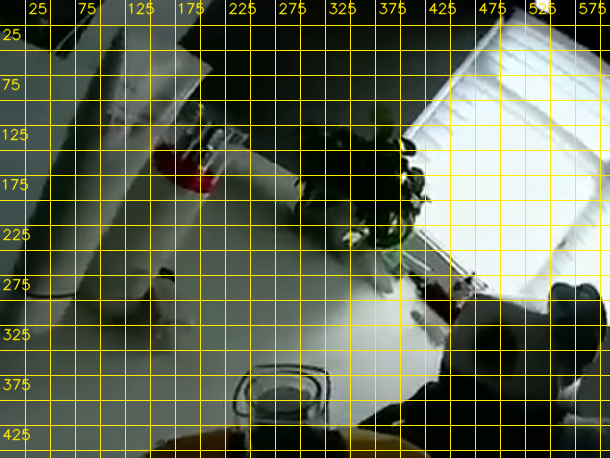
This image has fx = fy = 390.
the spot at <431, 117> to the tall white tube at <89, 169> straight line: 2.59m.
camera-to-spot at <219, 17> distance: 2.91m.
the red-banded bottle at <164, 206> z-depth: 0.23m.
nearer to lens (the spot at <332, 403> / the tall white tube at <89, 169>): The tall white tube at <89, 169>.
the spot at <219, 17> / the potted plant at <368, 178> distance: 2.74m.
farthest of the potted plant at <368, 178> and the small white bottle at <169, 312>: The potted plant.
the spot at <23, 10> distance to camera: 1.43m.
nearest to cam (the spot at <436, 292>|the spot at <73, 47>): The spot at <436, 292>.
